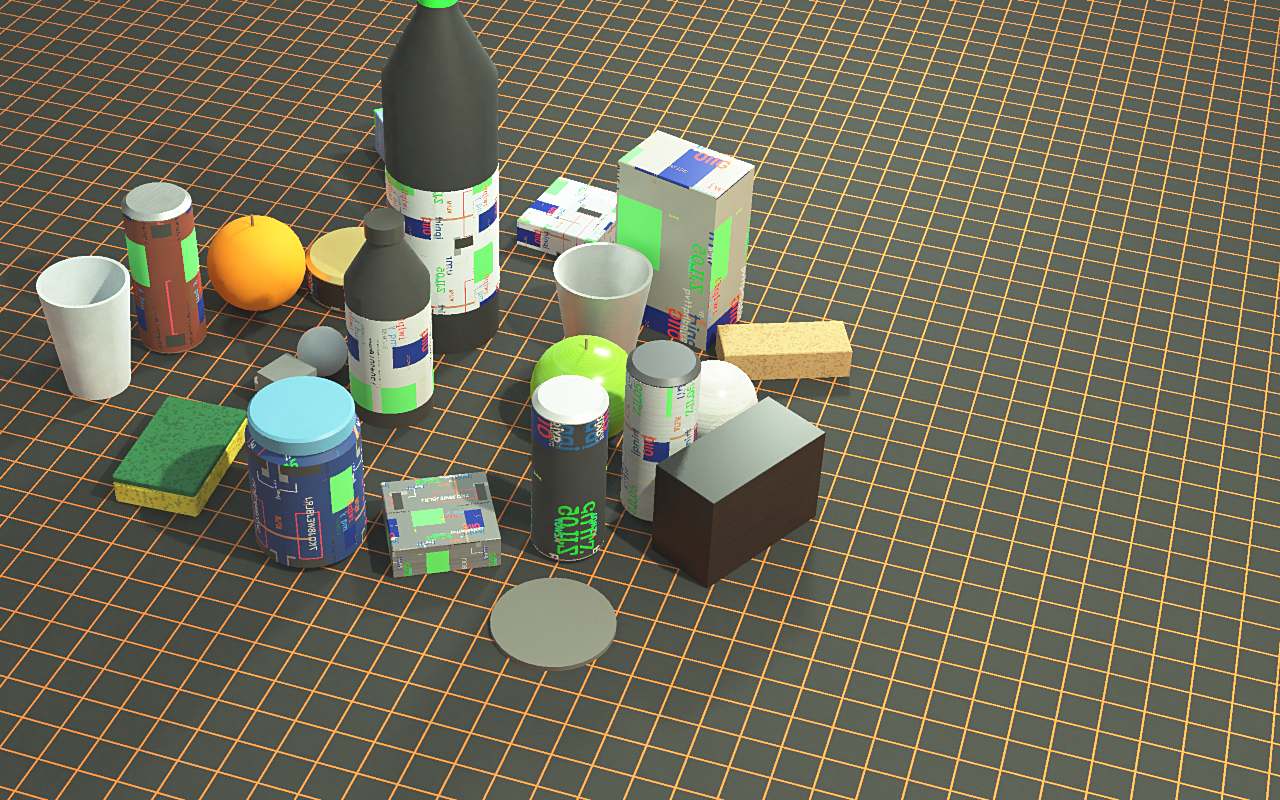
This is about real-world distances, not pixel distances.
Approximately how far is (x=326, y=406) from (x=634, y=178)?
34.7 cm

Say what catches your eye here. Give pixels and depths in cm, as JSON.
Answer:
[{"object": "box", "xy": [687, 233], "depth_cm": 158.7}]

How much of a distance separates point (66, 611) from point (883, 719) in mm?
562

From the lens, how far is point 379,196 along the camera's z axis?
5.929ft

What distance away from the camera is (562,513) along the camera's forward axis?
140.8 cm

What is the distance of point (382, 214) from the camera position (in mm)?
1474

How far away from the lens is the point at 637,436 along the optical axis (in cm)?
142.9

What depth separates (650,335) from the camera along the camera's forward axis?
1.66 metres

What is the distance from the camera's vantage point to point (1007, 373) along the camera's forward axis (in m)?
1.64

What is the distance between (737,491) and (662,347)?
0.386ft

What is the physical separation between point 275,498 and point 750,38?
0.89 metres

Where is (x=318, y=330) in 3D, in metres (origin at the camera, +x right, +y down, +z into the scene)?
(-0.253, -0.055, 1.580)

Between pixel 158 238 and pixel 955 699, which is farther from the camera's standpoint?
pixel 158 238

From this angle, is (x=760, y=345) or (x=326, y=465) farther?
(x=760, y=345)

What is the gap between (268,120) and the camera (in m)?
1.90

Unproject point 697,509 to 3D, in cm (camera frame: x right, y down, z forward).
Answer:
(4.0, 7.6, 139.1)

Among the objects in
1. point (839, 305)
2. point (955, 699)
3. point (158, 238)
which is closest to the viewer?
point (955, 699)

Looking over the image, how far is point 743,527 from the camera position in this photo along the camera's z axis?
1.42 m
